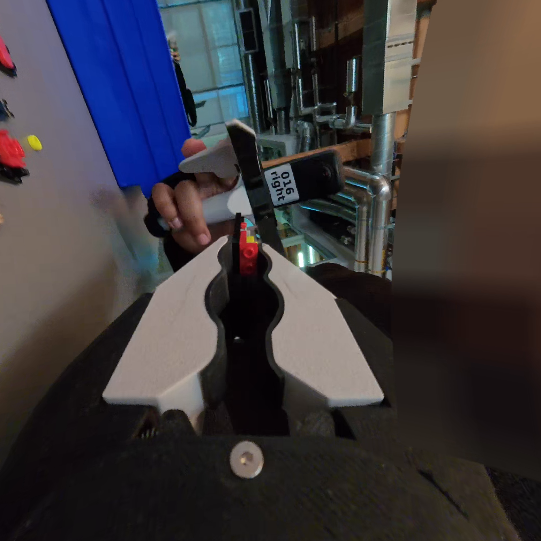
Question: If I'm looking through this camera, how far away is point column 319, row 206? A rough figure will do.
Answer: ~396 centimeters.

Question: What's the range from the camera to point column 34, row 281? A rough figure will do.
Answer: ~12 centimeters.

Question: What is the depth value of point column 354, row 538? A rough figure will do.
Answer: ~4 centimeters.

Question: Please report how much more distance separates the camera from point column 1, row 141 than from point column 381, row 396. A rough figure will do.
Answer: ~5 centimeters.

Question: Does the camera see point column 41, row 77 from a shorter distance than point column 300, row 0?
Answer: Yep.

